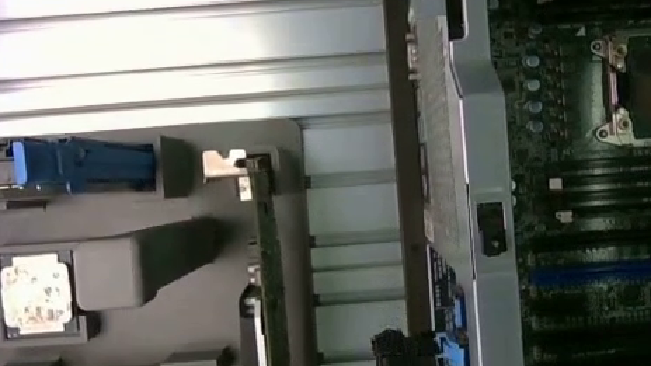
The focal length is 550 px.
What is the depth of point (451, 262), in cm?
25.5
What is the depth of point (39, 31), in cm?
36.7
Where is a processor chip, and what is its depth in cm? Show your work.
Pixel: (37, 293)
Endpoints: (33, 255), (39, 333)
Span in the image = √((39 - 33)² + (333 - 255)²) = 78 px
Physical span ≈ 5.0 cm
Distance from the camera = focal length · physical span / span in the image = 550 · 5.0 / 78 = 35.3 cm
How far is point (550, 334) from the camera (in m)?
0.356
